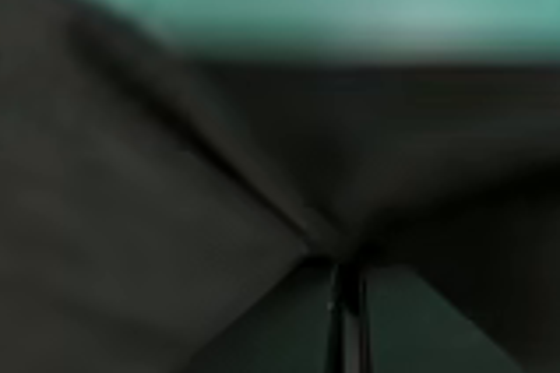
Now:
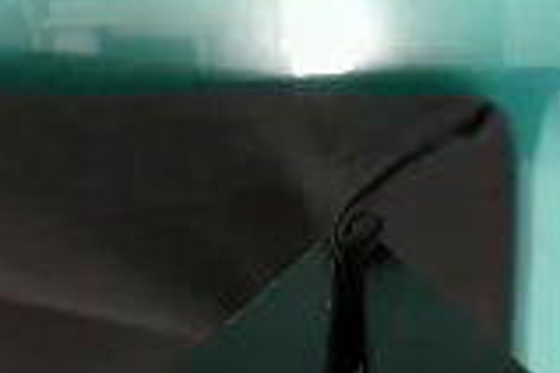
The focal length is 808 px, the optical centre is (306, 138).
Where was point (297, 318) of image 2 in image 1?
on the gripper
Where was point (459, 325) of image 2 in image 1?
on the gripper
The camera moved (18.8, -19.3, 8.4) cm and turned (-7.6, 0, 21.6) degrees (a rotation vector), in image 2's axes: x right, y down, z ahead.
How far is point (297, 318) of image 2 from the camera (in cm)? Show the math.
In image 1: it moves with the camera, so can't triangulate
Estimated depth ≈ 12.7 cm
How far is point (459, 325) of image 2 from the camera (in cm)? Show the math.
In image 1: it moves with the camera, so can't triangulate
Estimated depth ≈ 12.5 cm
